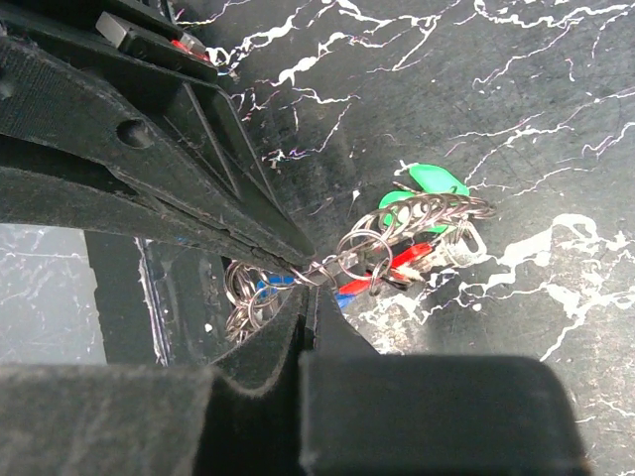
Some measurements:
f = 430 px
Q1. Compare the point at column 518, row 69 with the point at column 345, row 438: which one is closer to the camera?
A1. The point at column 345, row 438.

Q2. I want to know how far the point at column 573, row 324 is from the point at column 272, row 391.
A2. 0.224 m.

Q3. Can you tell if the point at column 573, row 324 is closer to the camera than the point at column 272, row 391? True or false?
A3. False.

Q4. Measure how far the point at column 518, row 69 and the point at column 629, row 37 are from each other.
A4. 0.055 m.

Q5. How far off is the point at column 629, row 37 from whoever took this picture?
A5. 0.218 m.

